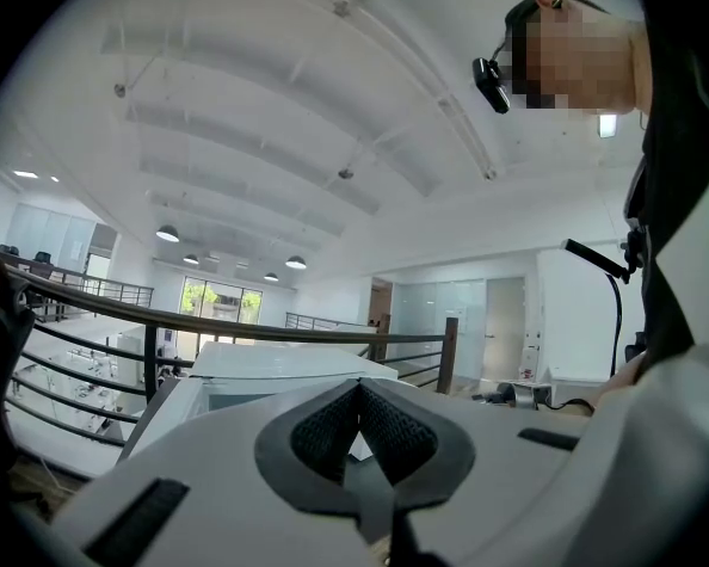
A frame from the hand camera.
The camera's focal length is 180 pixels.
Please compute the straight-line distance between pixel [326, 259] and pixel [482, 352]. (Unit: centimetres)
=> 463.5 cm.
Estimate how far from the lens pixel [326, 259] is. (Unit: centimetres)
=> 509.4 cm.
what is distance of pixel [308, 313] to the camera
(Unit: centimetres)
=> 513.0 cm.
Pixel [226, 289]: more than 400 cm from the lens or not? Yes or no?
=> Yes.
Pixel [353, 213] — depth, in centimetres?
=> 409.5 cm.
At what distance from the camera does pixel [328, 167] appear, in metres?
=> 2.929 m.
